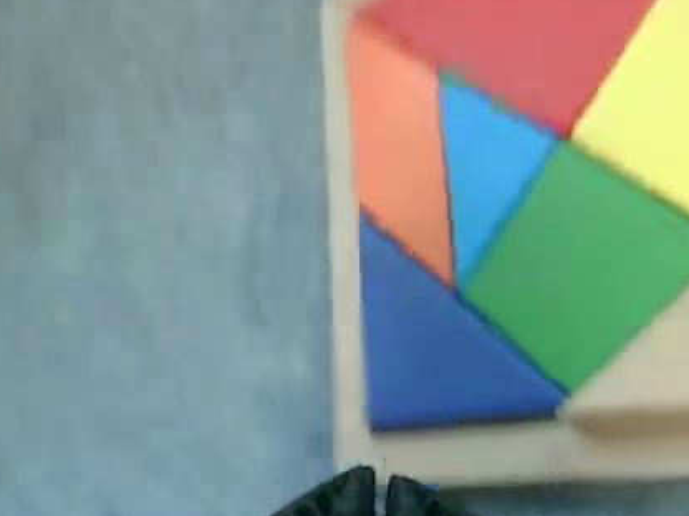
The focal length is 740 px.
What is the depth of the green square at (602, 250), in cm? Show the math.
Physical size: about 3.4 cm
Edges: (531, 358), (643, 190)
Size in pixels = sqrt((643 - 531)^2 + (358 - 190)^2) = 202 px
Distance from the camera = focal length * physical size / size in pixels = 740 * 3.4 / 202 = 12.5 cm
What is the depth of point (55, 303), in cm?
26.0
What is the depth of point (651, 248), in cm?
12.3
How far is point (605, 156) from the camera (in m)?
0.129
